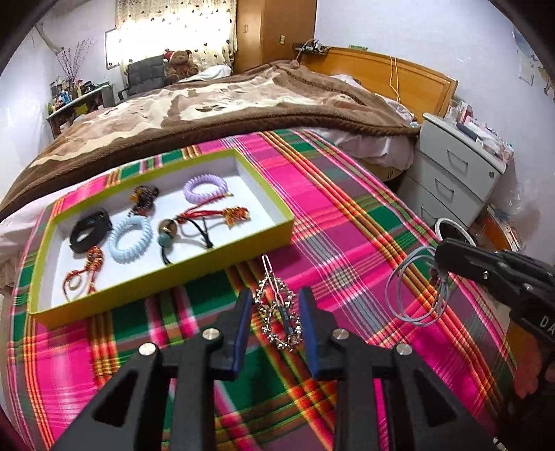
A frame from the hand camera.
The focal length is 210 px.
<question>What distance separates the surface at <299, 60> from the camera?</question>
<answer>Approximately 143 centimeters</answer>
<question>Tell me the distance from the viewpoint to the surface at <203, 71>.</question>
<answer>Approximately 173 centimeters</answer>
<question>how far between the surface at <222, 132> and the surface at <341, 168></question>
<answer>Approximately 31 centimeters</answer>
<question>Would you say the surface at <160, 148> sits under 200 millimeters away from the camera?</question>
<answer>No</answer>
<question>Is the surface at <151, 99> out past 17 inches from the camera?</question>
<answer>Yes</answer>
